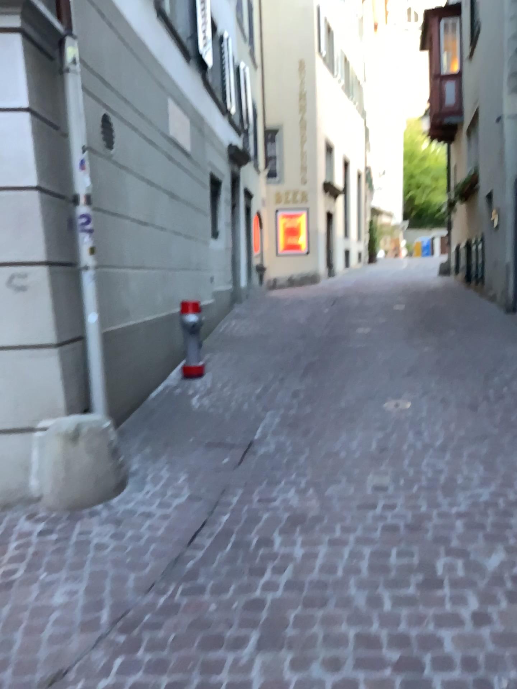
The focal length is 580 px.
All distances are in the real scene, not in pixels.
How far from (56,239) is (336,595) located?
2417mm

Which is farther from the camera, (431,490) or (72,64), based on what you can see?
(72,64)

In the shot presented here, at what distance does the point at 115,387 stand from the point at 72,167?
1.63m

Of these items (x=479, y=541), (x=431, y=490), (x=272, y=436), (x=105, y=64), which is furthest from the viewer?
(x=105, y=64)

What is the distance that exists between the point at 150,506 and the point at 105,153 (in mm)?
2600

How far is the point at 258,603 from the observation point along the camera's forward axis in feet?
7.21

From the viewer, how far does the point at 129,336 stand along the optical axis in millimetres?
4555

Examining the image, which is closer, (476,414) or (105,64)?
(476,414)

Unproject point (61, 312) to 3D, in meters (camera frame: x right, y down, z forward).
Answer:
(-1.13, -0.14, 3.33)

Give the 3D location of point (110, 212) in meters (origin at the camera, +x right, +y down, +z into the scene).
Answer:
(-1.09, -0.93, 4.30)

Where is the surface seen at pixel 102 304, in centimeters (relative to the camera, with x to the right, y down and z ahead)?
(-104, -22, 388)

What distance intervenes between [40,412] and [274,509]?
4.77 ft

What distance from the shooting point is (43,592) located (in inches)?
95.0

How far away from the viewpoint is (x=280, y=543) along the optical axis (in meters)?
2.63

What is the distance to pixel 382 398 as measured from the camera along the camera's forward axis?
4.57 metres

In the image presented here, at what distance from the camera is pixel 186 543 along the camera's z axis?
272 cm

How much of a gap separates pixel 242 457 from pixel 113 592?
1.41 meters

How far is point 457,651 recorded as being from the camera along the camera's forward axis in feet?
6.14

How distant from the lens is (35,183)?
328 centimetres

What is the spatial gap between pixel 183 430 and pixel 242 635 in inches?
89.0

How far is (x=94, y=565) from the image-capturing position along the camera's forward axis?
8.48ft

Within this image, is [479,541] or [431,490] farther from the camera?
[431,490]

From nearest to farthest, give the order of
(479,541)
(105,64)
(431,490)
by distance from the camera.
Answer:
(479,541) < (431,490) < (105,64)
